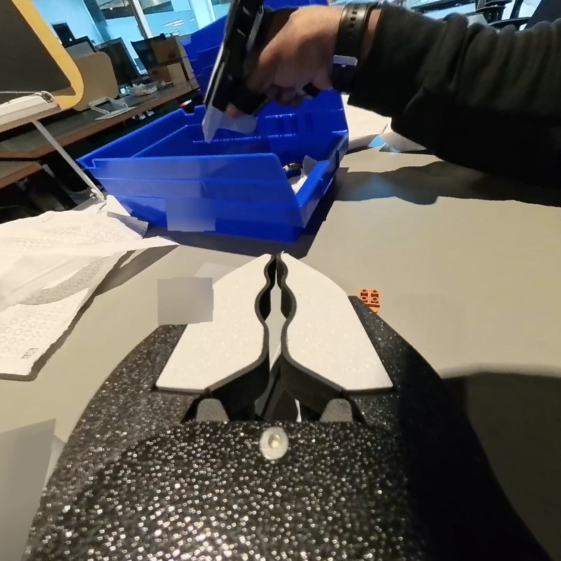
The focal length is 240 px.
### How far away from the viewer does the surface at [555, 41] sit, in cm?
About 20.4 cm

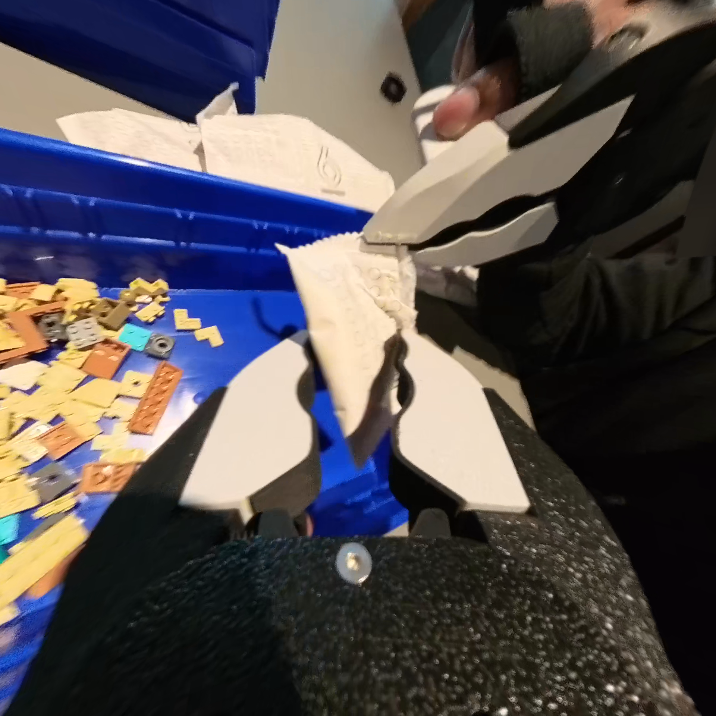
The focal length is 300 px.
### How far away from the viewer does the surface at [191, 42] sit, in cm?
About 27.1 cm

